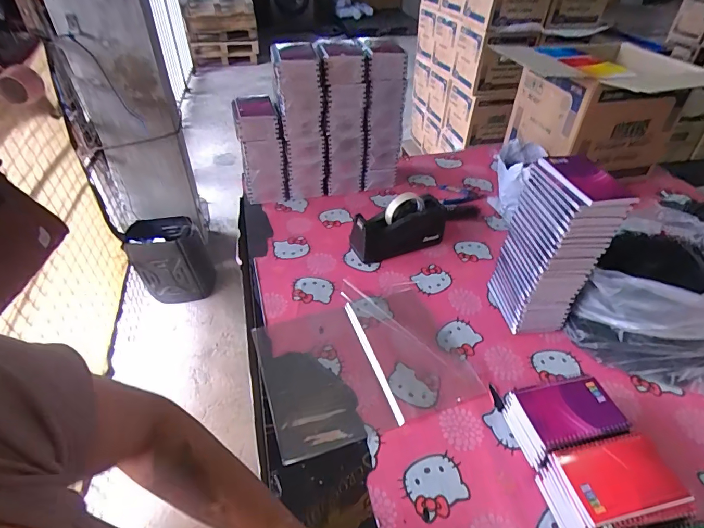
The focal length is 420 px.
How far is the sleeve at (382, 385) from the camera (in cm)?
69.7
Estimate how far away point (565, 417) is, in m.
0.546
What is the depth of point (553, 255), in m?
0.663
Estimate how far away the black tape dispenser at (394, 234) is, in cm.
89.4
